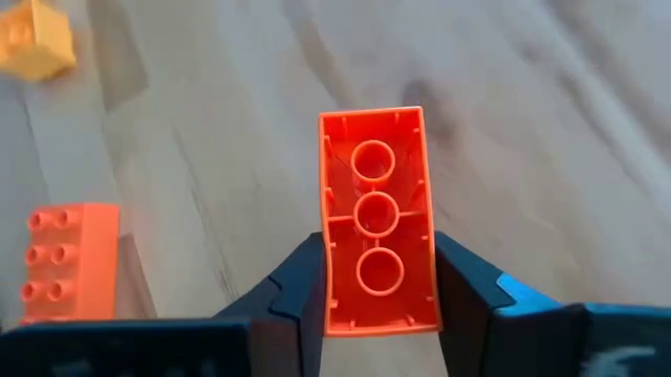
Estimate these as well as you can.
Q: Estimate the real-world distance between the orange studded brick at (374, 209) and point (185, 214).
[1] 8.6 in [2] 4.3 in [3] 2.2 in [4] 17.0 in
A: 2
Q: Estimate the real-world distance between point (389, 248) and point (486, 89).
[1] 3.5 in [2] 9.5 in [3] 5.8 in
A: 1
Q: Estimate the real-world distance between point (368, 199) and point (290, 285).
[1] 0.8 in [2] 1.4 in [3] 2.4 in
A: 2
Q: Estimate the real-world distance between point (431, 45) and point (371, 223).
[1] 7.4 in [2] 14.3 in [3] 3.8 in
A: 3
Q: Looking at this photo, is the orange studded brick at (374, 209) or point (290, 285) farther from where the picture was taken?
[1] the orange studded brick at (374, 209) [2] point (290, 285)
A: 1
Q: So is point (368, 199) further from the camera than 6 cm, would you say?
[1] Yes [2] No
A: 1
